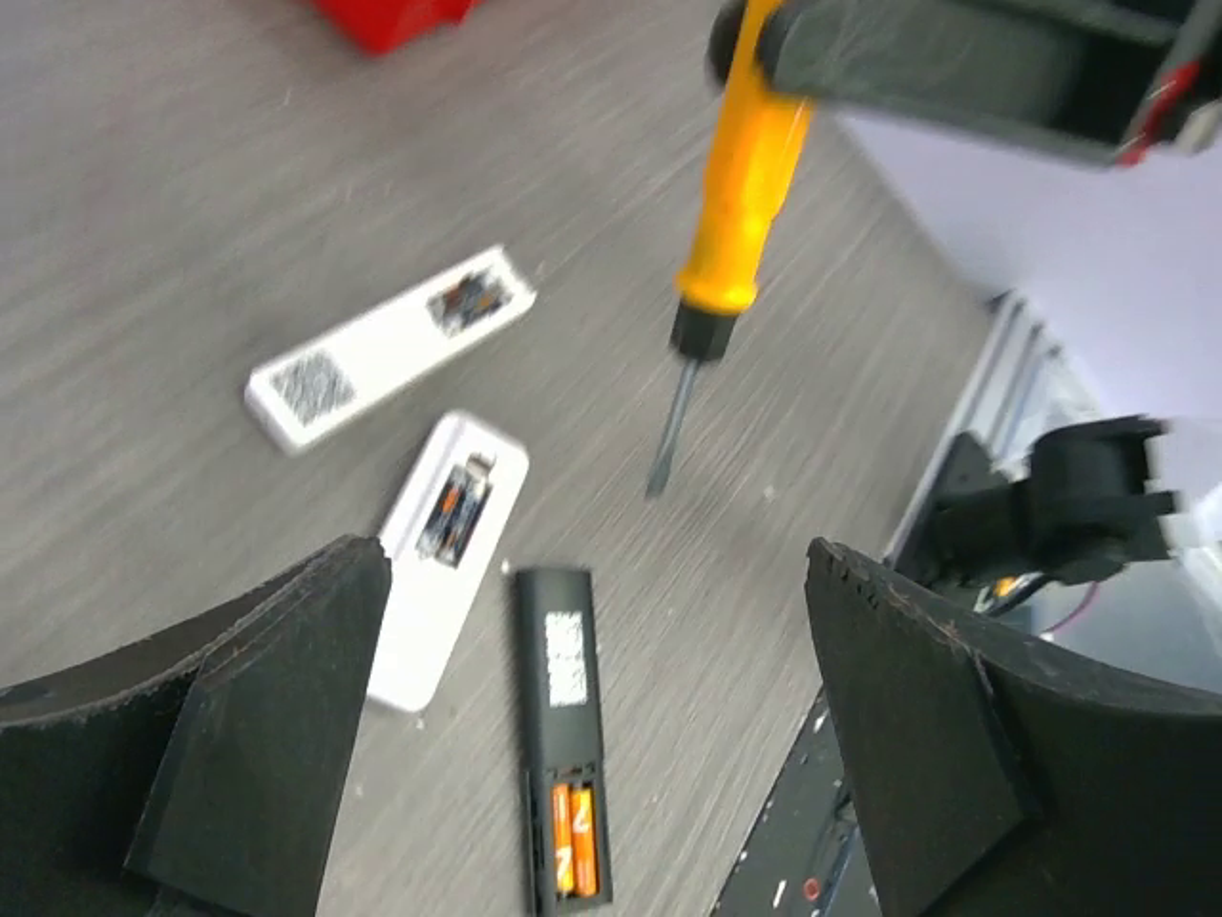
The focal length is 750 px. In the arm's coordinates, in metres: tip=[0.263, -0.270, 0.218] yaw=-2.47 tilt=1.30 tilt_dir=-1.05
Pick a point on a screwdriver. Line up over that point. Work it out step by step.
Screwdriver: at (736, 182)
Going straight down, the gripper lands at: (361, 665)
Gap right in the picture ≈ 0.013 m
Gap up in the picture ≈ 0.070 m
Picture right, in the arm's axes = (cos(yaw), sin(yaw)) = (cos(-2.47), sin(-2.47)) = (-0.783, -0.622)
Picture up, in the arm's axes = (-sin(yaw), cos(yaw)) = (0.622, -0.783)
Move = gap right × picture right + gap up × picture up = 0.013 × (-0.783, -0.622) + 0.070 × (0.622, -0.783) = (0.033, -0.063) m
Goal = tip + move = (0.263, -0.270) + (0.033, -0.063) = (0.296, -0.333) m
Distance to move = √(0.033² + (-0.063)²) = 0.071 m
Lined up before the move (within 0.02 m)? 0.071 ≥ 0.02, so no
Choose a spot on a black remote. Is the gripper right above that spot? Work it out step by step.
Black remote: at (558, 734)
Going straight down, the gripper lands at: (361, 665)
Gap right in the picture ≈ 0.087 m
Gap up in the picture ≈ -0.026 m
Picture right, in the arm's axes = (cos(yaw), sin(yaw)) = (cos(-2.47), sin(-2.47)) = (-0.783, -0.622)
Picture up, in the arm's axes = (-sin(yaw), cos(yaw)) = (0.622, -0.783)
Move = gap right × picture right + gap up × picture up = 0.087 × (-0.783, -0.622) + (-0.026) × (0.622, -0.783) = (-0.084, -0.034) m
Goal = tip + move = (0.263, -0.270) + (-0.084, -0.034) = (0.179, -0.304) m
Distance to move = √((-0.084)² + (-0.034)²) = 0.091 m
Lined up (within 0.02 m)? 0.091 ≥ 0.02, so no
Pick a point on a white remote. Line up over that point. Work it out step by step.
White remote: at (443, 558)
Going straight down, the gripper lands at: (361, 665)
Gap right in the picture ≈ 0.025 m
Gap up in the picture ≈ 0.044 m
Picture right, in the arm's axes = (cos(yaw), sin(yaw)) = (cos(-2.47), sin(-2.47)) = (-0.783, -0.622)
Picture up, in the arm's axes = (-sin(yaw), cos(yaw)) = (0.622, -0.783)
Move = gap right × picture right + gap up × picture up = 0.025 × (-0.783, -0.622) + 0.044 × (0.622, -0.783) = (0.008, -0.050) m
Goal = tip + move = (0.263, -0.270) + (0.008, -0.050) = (0.271, -0.320) m
Distance to move = √(0.008² + (-0.050)²) = 0.051 m
Lined up before the move (within 0.02 m)? 0.051 ≥ 0.02, so no
